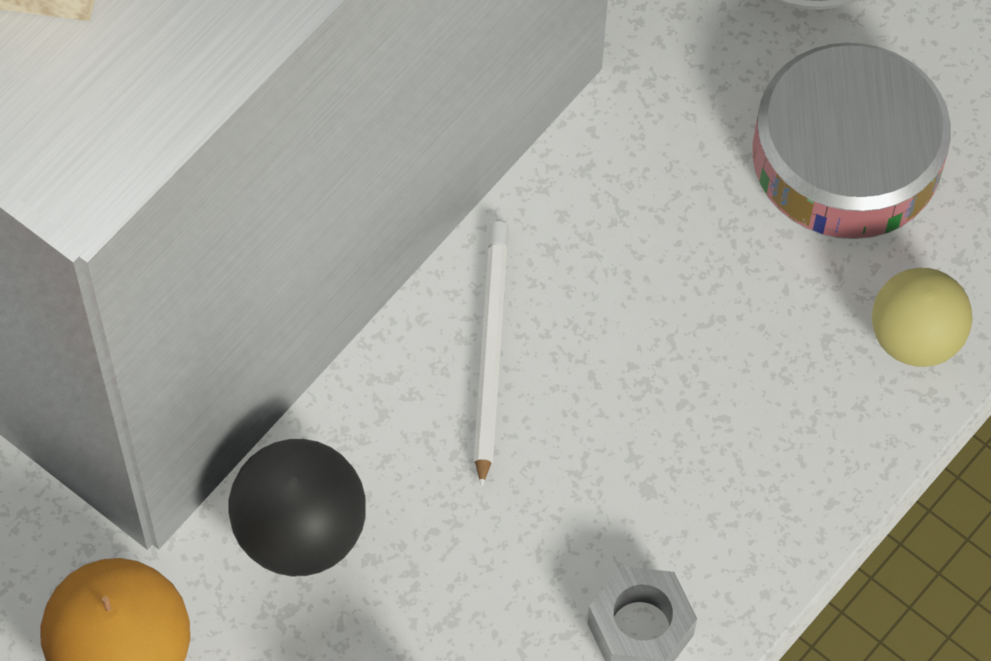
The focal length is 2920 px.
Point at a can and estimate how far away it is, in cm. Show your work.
Location: (851, 140)
Endpoints: (832, 236), (870, 45)
Apparent size = √((870 - 832)² + (236 - 45)²) = 195 px
Actual size ≈ 8.8 cm
Distance from the camera = focal length × actual size / apparent size = 2920 × 8.8 / 195 = 131.8 cm
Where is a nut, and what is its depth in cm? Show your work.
Location: (652, 593)
Endpoints: (588, 613), (694, 613)
Apparent size = 694 - 588 = 106 px
Actual size ≈ 4.3 cm
Distance from the camera = focal length × actual size / apparent size = 2920 × 4.3 / 106 = 118.5 cm
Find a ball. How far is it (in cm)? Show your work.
Location: (297, 507)
Endpoints: (228, 507), (365, 507)
Apparent size = 365 - 228 = 137 px
Actual size ≈ 5.6 cm
Distance from the camera = focal length × actual size / apparent size = 2920 × 5.6 / 137 = 119.4 cm
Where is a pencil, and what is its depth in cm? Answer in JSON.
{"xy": [491, 348], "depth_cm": 125.9}
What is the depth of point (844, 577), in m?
1.239
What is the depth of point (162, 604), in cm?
116.3
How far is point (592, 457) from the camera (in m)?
1.245
